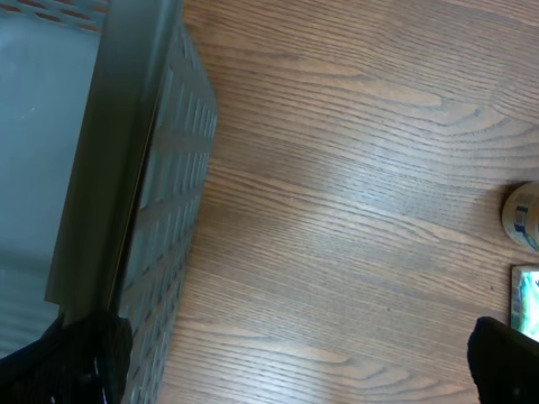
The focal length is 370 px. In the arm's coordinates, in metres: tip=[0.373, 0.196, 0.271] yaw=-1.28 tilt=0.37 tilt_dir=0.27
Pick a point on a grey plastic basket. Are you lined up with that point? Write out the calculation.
Grey plastic basket: at (23, 112)
Going straight down, the gripper lands at: (293, 211)
Gap right in the picture ≈ -0.263 m
Gap up in the picture ≈ 0.097 m
Picture right, in the arm's axes = (cos(yaw), sin(yaw)) = (cos(-1.28), sin(-1.28)) = (0.287, -0.958)
Picture up, in the arm's axes = (-sin(yaw), cos(yaw)) = (0.958, 0.287)
Move = gap right · picture right + gap up · picture up = -0.263 · (0.287, -0.958) + 0.097 · (0.958, 0.287) = (0.017, 0.280) m
Goal = tip + move = (0.373, 0.196) + (0.017, 0.280) = (0.390, 0.476) m
Length of the move = √(0.017² + 0.280²) = 0.281 m
Lined up (within 0.02 m)? 0.281 ≥ 0.02, so no
